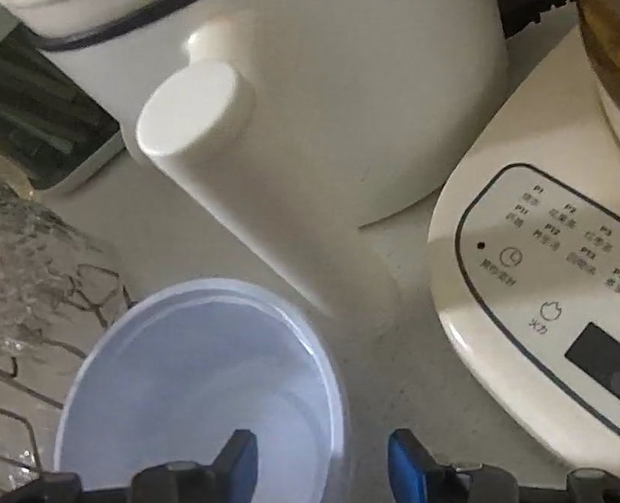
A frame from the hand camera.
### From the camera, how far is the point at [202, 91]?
About 10.5 cm from the camera.

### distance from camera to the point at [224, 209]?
That's 12.3 cm.

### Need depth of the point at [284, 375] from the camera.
It's about 20.3 cm away.

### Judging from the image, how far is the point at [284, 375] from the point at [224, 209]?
The distance is about 9.8 cm.

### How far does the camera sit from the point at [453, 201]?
It's roughly 18.0 cm from the lens.

